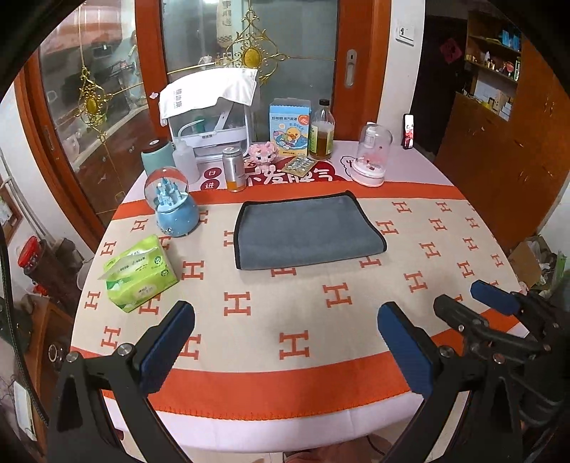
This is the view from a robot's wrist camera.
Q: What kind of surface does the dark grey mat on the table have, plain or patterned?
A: Plain
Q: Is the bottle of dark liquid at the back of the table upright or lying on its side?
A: Upright
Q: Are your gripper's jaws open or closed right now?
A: Open
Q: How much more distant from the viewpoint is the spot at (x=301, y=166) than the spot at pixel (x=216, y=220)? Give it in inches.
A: About 5.7 inches
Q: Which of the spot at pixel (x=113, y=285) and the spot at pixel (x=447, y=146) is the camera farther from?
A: The spot at pixel (x=447, y=146)
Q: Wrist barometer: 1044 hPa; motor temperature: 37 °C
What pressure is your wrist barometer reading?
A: 1044 hPa
